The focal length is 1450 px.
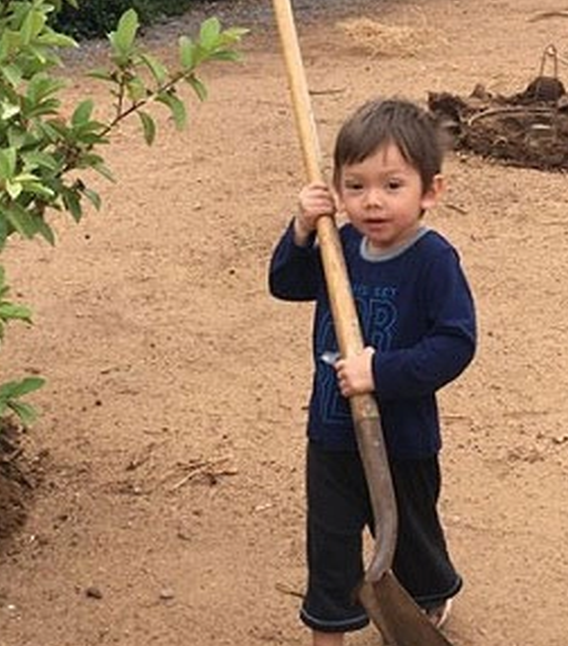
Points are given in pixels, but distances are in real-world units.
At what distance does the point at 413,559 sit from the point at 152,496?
3.13 ft

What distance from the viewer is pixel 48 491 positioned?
3.88 meters

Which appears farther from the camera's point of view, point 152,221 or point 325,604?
point 152,221

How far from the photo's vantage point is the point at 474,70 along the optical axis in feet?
29.3

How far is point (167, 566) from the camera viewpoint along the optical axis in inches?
139

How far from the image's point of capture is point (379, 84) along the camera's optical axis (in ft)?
28.5

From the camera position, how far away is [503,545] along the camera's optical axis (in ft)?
11.9

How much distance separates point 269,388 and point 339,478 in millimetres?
1553

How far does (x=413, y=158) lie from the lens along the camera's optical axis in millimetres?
2743

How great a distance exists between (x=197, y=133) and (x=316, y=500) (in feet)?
15.6

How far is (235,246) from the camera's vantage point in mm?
5783

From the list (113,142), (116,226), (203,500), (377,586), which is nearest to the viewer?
(377,586)

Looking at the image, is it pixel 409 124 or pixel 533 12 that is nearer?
pixel 409 124

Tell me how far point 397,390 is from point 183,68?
0.96 meters

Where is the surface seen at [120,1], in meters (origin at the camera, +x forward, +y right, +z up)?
(11.01, -1.26, 2.49)

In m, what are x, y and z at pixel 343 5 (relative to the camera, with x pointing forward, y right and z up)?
(11.92, 0.50, 2.63)

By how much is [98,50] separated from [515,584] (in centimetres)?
766

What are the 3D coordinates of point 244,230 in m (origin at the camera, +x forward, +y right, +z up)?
(5.96, -0.16, 0.38)

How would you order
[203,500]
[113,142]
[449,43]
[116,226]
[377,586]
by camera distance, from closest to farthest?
1. [377,586]
2. [203,500]
3. [116,226]
4. [113,142]
5. [449,43]

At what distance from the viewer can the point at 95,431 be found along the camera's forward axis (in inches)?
167

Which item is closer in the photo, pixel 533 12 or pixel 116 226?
pixel 116 226

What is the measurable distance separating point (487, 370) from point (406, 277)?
1.81 m

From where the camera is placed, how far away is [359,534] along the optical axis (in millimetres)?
3021
